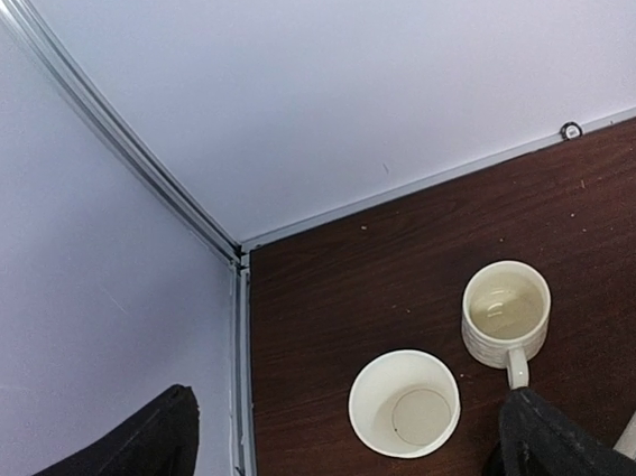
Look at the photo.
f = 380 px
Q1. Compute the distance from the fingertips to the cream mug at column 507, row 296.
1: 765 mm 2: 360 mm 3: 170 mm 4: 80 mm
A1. 2

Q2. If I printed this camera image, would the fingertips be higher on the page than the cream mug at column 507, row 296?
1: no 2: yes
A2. 1

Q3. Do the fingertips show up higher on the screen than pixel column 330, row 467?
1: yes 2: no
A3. 1

